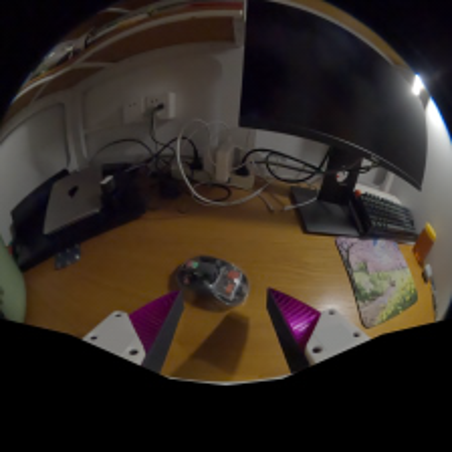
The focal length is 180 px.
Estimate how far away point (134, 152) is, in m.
0.529
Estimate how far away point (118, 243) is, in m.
0.282
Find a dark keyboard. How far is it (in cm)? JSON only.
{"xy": [374, 214], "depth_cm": 31.4}
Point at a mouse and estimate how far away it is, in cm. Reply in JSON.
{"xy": [222, 279], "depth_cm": 21.5}
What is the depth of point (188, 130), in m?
0.482
